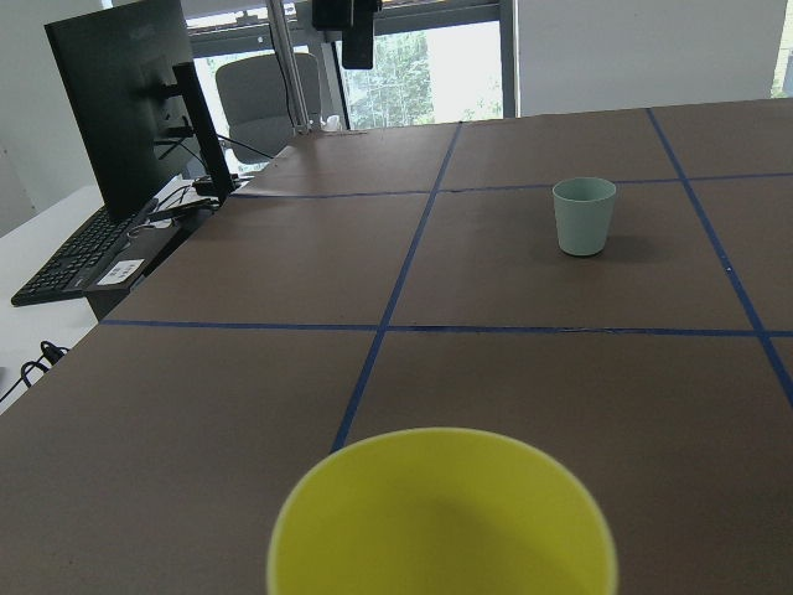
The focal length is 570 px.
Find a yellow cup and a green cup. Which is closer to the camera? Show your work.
Yellow cup: pixel (425, 490), depth ≈ 16.8 cm
Green cup: pixel (582, 198), depth ≈ 76.6 cm
Depths: 16.8 < 76.6
Closer: yellow cup
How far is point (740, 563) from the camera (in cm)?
39.3
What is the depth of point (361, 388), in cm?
59.7
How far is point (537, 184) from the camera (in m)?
0.973
